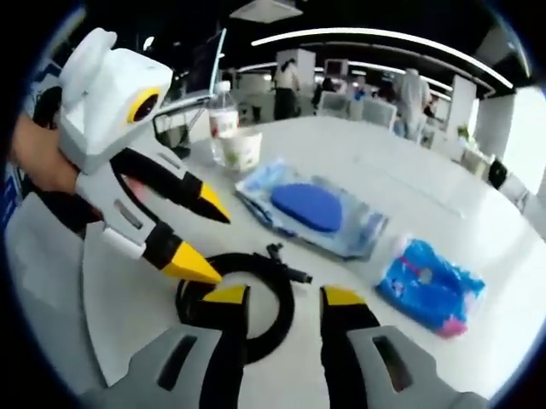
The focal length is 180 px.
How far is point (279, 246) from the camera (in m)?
0.191
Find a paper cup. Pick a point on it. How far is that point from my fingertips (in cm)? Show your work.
Where the fingertips would meet: at (296, 281), depth ≈ 12.8 cm
Paper cup: at (241, 146), depth ≈ 27.4 cm
Forward = object depth − fingertip depth = 27.4 − 12.8 = 14.6 cm
Right of the fingertips ≈ -7.4 cm
Down from the fingertips ≈ -15.2 cm
Total distance = √(forward² + right² + down²) = √(14.6² + (-7.4)² + (-15.2)²) = 22.3 cm
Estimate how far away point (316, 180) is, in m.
0.295
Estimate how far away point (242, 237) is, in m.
0.211
